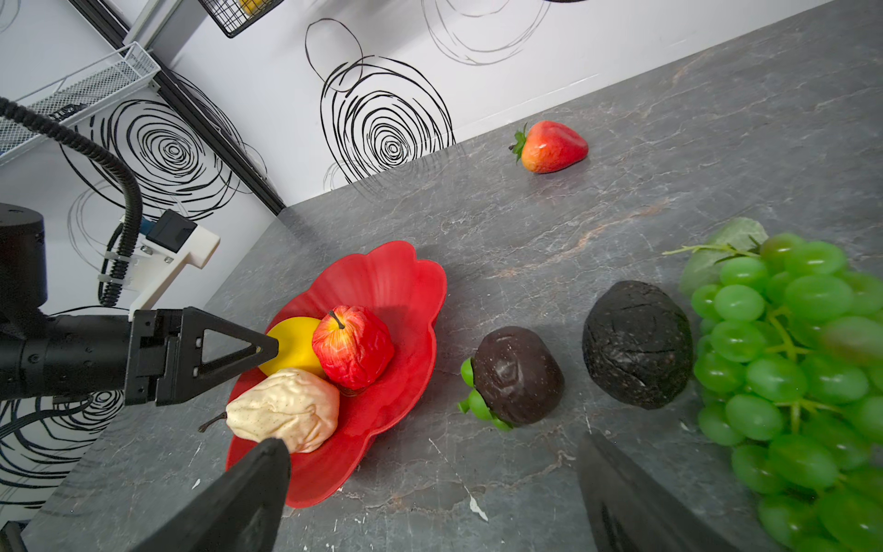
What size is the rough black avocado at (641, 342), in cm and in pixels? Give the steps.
Real size: about 6.2 cm
Edge pixels: (599, 385), (678, 306)
Size in the image = sqrt((678 - 599)^2 + (385 - 306)^2) = 112 px
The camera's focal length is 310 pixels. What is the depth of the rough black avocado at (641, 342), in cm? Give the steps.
Distance = focal length * real size / size in the image = 310 * 6.2 / 112 = 17.2 cm
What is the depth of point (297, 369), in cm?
29.1
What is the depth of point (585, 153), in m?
0.369
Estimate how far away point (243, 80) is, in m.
0.694
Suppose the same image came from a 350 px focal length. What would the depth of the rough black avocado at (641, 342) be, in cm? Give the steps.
Distance = focal length * real size / size in the image = 350 * 6.2 / 112 = 19.4 cm
